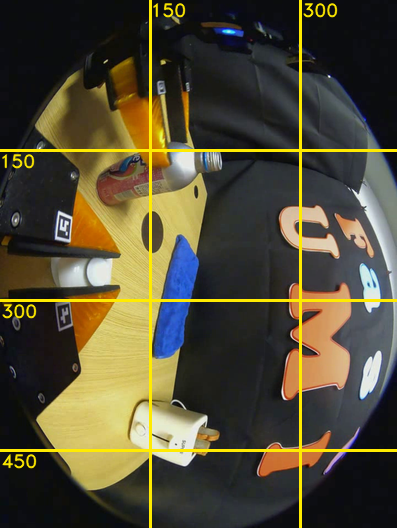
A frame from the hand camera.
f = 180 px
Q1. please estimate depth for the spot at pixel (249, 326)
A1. 19 inches.

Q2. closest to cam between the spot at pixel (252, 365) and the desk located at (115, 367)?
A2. The desk located at (115, 367).

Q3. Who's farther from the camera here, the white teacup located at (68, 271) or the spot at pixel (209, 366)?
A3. The spot at pixel (209, 366).

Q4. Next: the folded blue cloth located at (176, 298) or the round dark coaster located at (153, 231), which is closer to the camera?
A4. The round dark coaster.

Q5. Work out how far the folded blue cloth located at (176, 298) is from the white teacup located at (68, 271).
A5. 16 inches.

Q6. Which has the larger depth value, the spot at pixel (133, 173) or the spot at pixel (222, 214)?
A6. The spot at pixel (222, 214).

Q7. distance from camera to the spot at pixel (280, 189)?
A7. 28 inches.

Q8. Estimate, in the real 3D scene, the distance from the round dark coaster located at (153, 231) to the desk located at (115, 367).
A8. 11 inches.

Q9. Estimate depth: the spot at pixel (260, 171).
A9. 32 inches.

